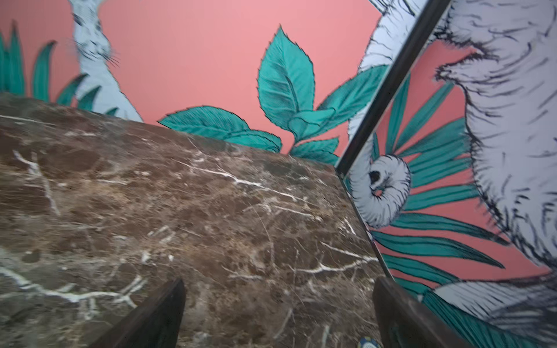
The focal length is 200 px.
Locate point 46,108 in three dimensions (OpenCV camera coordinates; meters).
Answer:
(-0.488, -0.137, 0.415)

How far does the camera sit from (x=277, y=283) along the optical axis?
0.937 feet

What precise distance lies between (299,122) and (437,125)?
12.09 inches

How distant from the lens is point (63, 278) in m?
0.219

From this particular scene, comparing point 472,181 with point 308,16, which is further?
point 308,16

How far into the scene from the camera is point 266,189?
43.4 centimetres

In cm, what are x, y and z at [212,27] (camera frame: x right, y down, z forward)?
(-13.4, -29.7, 41.3)

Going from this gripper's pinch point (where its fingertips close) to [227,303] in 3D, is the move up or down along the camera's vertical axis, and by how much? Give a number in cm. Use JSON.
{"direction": "down", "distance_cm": 9.9}

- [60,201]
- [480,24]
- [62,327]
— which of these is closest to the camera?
[62,327]

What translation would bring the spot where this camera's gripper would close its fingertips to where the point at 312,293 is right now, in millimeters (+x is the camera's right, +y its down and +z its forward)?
(54, 111, 195)

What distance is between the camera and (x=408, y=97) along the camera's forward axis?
0.459 metres

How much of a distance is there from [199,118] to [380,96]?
479 mm

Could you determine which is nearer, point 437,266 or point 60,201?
point 60,201

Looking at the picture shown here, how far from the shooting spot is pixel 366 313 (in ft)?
0.959

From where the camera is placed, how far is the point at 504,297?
26.2cm

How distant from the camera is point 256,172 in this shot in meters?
0.468

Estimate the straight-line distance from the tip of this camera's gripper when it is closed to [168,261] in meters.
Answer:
0.230

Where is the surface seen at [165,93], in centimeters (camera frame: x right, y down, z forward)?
(-27.0, -19.0, 47.7)

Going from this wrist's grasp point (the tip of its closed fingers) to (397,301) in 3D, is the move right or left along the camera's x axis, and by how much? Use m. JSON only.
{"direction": "right", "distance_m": 0.048}

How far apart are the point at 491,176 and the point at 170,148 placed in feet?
1.915

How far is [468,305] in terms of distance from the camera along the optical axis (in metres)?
0.294

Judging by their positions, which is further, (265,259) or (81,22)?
(81,22)

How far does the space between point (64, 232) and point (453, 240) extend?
57.9 cm

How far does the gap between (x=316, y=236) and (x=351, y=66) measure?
0.390 meters

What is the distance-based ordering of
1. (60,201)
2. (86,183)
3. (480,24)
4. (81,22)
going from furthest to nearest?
1. (81,22)
2. (480,24)
3. (86,183)
4. (60,201)

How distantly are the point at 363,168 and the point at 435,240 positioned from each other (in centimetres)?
25.6

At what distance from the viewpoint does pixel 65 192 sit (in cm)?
29.1
